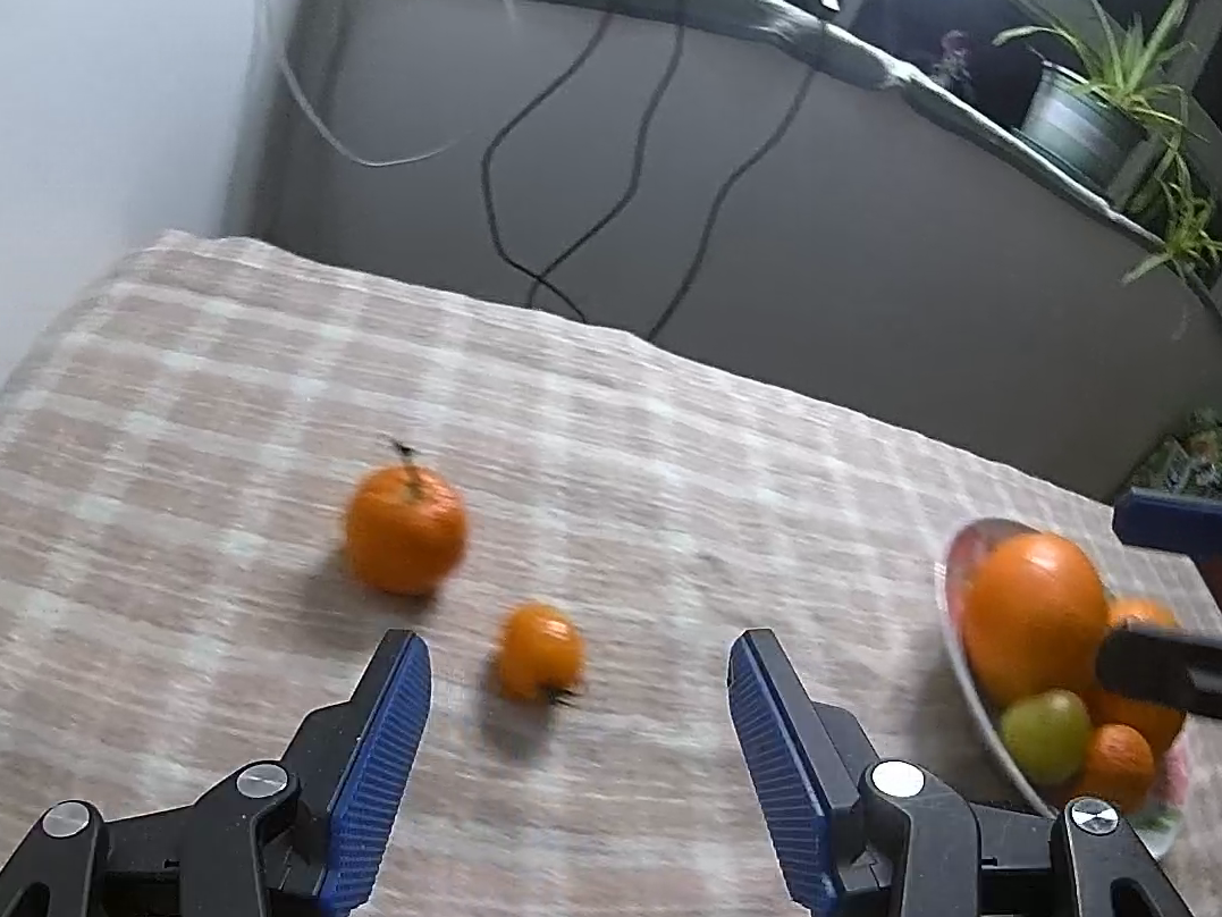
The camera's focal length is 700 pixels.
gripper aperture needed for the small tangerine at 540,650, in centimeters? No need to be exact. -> About 2 centimeters.
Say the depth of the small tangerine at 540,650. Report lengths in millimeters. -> Around 181 millimeters.
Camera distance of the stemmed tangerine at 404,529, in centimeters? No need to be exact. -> It's about 18 centimeters away.
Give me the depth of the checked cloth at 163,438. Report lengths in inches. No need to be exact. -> That's 8 inches.
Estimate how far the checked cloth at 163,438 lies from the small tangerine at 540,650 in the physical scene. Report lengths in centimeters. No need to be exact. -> Close to 14 centimeters.
